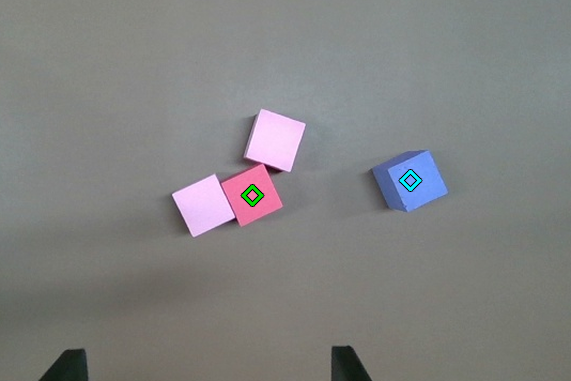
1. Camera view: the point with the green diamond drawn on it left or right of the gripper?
Right
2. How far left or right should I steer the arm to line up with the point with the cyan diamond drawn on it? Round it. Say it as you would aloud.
Right twenty-three centimetres
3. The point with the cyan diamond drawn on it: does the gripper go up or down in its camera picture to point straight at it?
Up
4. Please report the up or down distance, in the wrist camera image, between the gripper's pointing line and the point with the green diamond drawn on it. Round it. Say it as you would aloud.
Up three centimetres
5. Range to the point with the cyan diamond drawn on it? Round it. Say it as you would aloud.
Fifty-two centimetres
